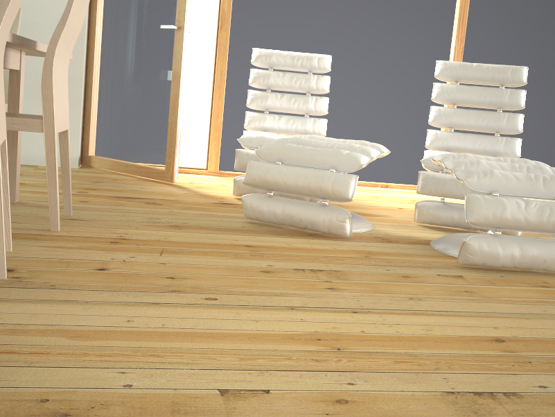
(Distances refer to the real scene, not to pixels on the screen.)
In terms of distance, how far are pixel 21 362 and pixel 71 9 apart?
1507mm

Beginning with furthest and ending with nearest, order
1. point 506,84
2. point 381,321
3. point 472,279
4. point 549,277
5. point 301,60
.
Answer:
point 301,60
point 506,84
point 549,277
point 472,279
point 381,321

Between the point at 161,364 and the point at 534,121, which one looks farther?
the point at 534,121

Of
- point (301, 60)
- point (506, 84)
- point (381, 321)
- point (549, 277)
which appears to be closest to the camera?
point (381, 321)

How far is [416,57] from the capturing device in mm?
4827

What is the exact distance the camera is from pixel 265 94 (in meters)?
4.21

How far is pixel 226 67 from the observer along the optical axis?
4.61 m

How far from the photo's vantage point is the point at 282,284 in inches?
79.9

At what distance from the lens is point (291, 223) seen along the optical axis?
288 centimetres

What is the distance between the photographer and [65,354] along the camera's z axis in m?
1.36

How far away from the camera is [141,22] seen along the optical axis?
4.08 m

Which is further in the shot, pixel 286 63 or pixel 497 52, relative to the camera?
pixel 497 52

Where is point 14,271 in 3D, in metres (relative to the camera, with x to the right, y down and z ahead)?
(-0.80, 0.19, 1.90)

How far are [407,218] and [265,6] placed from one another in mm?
2049

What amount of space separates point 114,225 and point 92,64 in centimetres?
213

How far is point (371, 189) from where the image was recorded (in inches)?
187

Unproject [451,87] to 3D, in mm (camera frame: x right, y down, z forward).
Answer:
(1103, -764, 3843)

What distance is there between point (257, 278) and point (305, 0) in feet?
10.3

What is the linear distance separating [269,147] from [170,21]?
144 cm

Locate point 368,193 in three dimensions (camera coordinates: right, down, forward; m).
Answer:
(0.67, -0.11, 4.53)

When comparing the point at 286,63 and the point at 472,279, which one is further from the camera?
the point at 286,63

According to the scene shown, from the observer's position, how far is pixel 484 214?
2.39 m

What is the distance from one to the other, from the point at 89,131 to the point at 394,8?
251 centimetres
